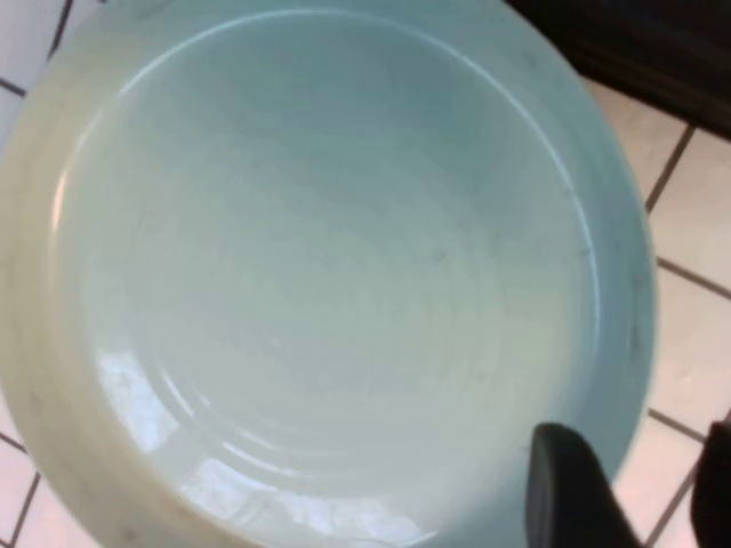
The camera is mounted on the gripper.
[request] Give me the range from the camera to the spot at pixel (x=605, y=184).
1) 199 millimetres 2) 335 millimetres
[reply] 1
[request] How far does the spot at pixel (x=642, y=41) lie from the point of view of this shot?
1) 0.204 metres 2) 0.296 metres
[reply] 1
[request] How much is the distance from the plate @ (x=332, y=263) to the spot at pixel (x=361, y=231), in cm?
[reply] 1.5 centimetres
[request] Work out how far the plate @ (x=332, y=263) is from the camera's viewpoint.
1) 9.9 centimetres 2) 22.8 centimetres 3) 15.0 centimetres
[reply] 2
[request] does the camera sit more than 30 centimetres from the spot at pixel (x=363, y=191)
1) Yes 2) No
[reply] 2
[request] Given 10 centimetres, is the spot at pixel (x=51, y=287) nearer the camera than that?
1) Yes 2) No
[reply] 2
